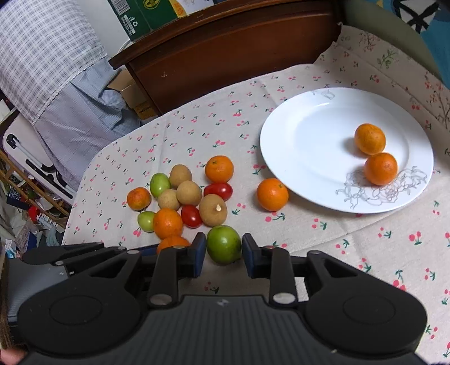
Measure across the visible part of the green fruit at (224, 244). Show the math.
Real span ≈ 3.0 cm
Edge pixels: (224, 225), (224, 265)
Apparent span = 265 - 225 = 40 px
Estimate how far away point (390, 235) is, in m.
0.13
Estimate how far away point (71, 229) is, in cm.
30.0
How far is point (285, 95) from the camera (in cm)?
29.7
